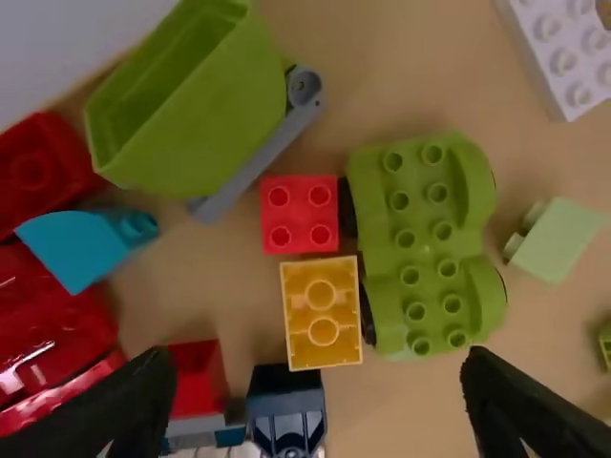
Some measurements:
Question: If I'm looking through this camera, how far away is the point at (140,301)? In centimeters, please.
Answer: 17.6 cm

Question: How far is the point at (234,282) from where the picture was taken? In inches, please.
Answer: 7.0 in

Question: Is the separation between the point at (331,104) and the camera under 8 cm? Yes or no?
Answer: no

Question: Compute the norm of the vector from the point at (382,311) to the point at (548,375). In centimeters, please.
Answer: 11.0 cm

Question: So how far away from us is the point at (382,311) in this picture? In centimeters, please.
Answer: 15.5 cm

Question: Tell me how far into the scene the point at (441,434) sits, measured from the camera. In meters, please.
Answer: 0.195 m

